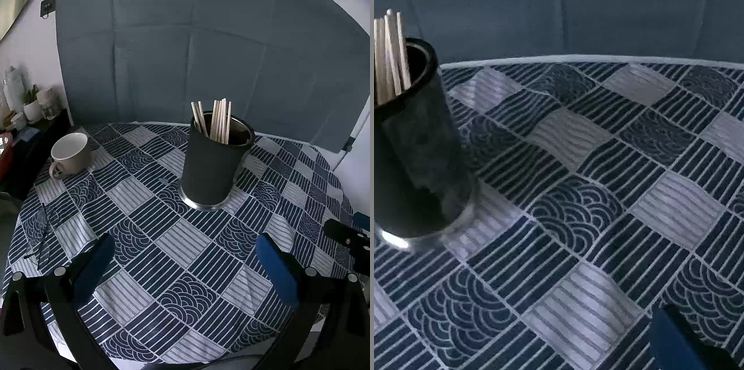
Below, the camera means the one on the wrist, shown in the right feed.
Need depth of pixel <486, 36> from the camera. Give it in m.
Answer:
0.495
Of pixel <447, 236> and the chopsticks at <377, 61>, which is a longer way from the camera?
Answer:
pixel <447, 236>
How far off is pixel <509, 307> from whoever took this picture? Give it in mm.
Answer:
299
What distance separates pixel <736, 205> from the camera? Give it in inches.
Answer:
14.3
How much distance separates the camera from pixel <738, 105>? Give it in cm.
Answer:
47.3
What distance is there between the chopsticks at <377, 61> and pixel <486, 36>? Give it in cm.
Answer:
24.9
